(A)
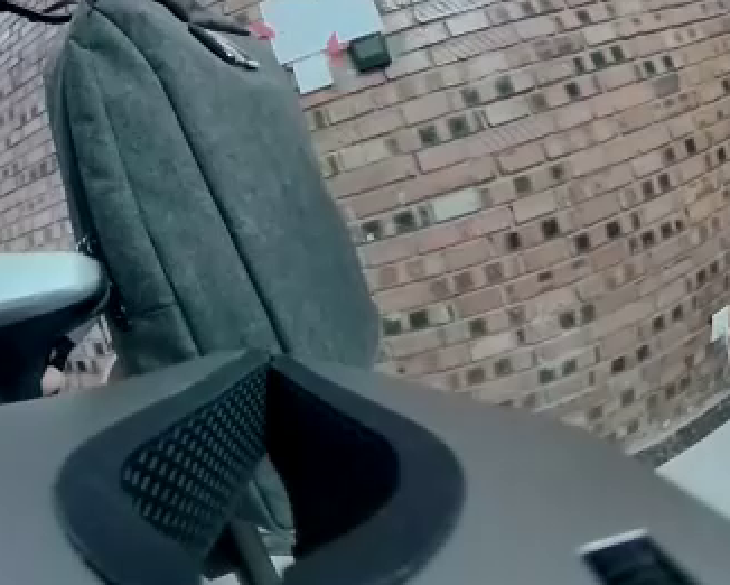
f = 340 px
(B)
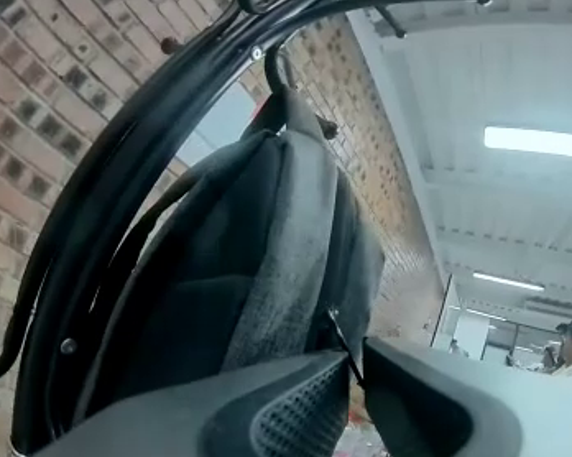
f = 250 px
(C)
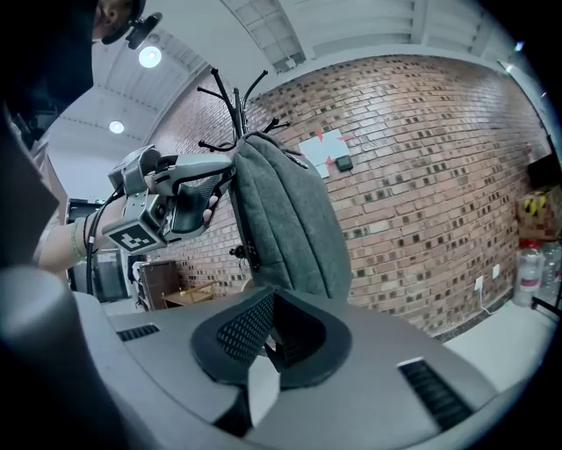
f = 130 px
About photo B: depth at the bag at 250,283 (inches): 3.9
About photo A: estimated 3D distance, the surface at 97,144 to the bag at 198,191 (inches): 2.5
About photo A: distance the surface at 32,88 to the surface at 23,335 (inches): 59.7
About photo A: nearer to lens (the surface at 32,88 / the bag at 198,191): bag at 198,191
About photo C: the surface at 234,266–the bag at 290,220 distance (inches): 44.8
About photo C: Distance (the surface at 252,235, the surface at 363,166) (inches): 34.1
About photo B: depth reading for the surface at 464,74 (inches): 50.4
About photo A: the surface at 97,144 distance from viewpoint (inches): 5.3
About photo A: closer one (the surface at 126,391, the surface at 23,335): surface at 126,391
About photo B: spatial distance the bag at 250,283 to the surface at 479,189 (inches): 116.5
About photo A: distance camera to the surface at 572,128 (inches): 30.9
